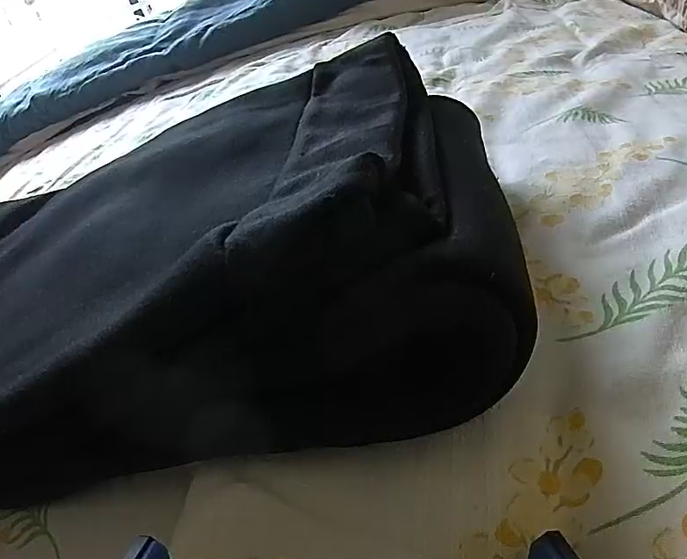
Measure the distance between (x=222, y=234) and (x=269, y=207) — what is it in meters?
0.01

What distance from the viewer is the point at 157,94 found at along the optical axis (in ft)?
2.38

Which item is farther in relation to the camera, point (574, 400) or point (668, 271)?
point (668, 271)

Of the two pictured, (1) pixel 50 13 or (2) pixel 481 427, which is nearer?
(2) pixel 481 427

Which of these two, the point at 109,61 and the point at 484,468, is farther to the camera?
the point at 109,61

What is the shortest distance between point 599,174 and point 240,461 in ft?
0.63

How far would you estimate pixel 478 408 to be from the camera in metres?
0.14

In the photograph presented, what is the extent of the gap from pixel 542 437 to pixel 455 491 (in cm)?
2.7

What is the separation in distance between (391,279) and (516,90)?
0.903 feet

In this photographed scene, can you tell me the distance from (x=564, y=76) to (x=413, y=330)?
1.027ft

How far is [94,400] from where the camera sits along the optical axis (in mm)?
139

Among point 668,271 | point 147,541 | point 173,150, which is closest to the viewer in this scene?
point 147,541

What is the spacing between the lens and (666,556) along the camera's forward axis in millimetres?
92

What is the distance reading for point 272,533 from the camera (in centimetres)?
12.8

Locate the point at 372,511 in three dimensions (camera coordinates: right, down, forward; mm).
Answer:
(7, 57, 126)

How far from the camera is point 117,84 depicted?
29.91 inches

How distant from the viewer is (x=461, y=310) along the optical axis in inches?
4.87

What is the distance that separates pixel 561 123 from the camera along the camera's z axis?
0.909 feet

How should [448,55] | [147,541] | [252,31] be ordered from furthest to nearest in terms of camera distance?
[252,31] > [448,55] > [147,541]

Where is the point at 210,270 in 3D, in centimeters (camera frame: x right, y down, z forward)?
(-3.2, -0.3, 13.0)

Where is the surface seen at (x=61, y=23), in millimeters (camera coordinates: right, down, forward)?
(-961, -956, 1570)

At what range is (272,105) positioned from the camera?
0.24 meters
